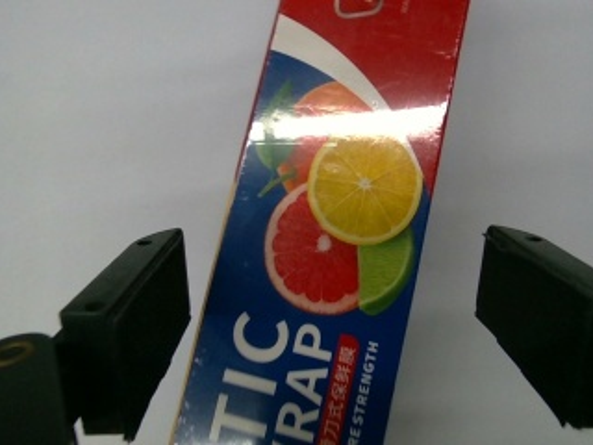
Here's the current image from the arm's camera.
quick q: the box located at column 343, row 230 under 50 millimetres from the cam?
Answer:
no
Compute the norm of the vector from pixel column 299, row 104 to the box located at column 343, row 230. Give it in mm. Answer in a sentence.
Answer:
distance from pixel column 299, row 104 to the box located at column 343, row 230 is roughly 37 millimetres
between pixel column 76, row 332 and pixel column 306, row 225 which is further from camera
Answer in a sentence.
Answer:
Given pixel column 76, row 332 and pixel column 306, row 225, the farther one from the lens is pixel column 306, row 225.
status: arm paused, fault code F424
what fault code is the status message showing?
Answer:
the fault code is F424.
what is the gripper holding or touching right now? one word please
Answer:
nothing
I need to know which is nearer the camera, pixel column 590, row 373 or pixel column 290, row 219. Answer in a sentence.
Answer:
Of pixel column 590, row 373 and pixel column 290, row 219, the lower depth value goes to pixel column 590, row 373.
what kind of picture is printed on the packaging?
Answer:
it has a picture of citrus fruit, some of it cut open.
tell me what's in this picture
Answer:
a long red and blue box of plastic wrap with fruit printed on it lies on a pale surface between two black gripper fingers.
